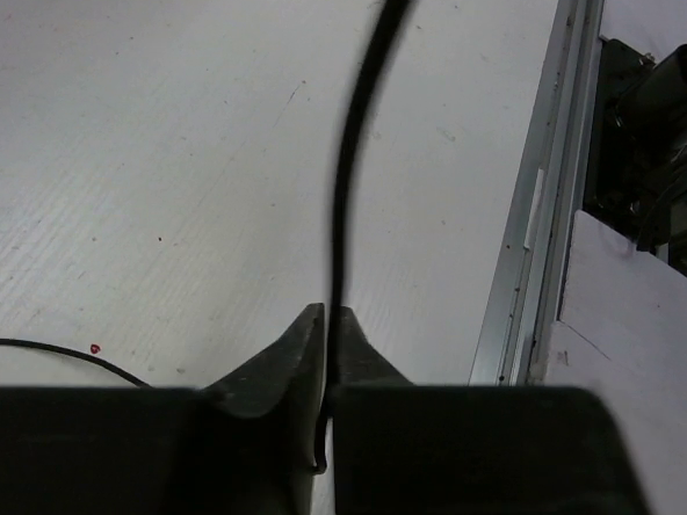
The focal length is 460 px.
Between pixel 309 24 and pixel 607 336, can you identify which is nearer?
pixel 607 336

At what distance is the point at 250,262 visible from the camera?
0.741 feet

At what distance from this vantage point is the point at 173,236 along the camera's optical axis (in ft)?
0.717

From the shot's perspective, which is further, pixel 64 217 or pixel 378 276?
pixel 378 276

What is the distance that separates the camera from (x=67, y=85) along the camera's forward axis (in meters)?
0.231

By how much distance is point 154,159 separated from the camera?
9.08 inches

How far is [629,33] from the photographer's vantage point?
433 millimetres

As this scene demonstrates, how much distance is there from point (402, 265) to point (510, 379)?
0.286ft

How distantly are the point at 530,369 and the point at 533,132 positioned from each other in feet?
0.592

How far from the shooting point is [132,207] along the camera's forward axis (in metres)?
0.218

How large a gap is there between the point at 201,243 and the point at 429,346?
12.8cm

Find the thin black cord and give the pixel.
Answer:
(347, 157)

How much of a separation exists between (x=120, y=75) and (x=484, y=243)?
227mm

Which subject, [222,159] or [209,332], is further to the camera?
[222,159]

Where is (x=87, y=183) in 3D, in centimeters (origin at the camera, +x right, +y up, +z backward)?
(-12.1, 3.5, -21.5)

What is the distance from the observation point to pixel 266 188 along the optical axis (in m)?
0.245

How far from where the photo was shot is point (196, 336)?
204 mm

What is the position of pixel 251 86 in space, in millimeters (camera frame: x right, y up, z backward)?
(-54, 100, -268)
